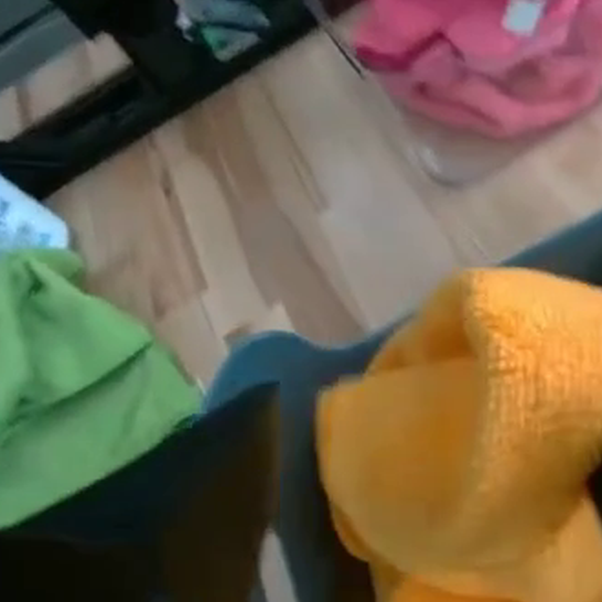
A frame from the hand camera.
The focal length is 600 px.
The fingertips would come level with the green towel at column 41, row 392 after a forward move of 228 millimetres.
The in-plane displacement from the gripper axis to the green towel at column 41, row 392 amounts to 221 millimetres left and 123 millimetres down.
